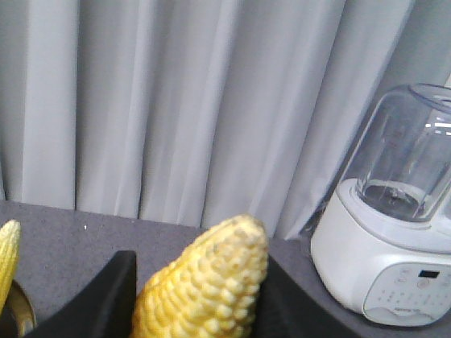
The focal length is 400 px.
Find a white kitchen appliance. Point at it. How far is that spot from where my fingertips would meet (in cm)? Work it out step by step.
Where the fingertips would meet: pixel (193, 282), depth ≈ 12.0 cm
White kitchen appliance: pixel (382, 237), depth ≈ 59.7 cm
Forward = object depth − fingertip depth = 59.7 − 12.0 = 47.7 cm
Right of the fingertips ≈ 28.0 cm
Down from the fingertips ≈ 5.2 cm
Straight-line distance = √(forward² + right² + down²) = √(47.7² + 28.0² + 5.2²) = 55.6 cm
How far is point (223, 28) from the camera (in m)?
0.63
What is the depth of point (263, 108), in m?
0.70
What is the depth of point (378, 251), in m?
0.60
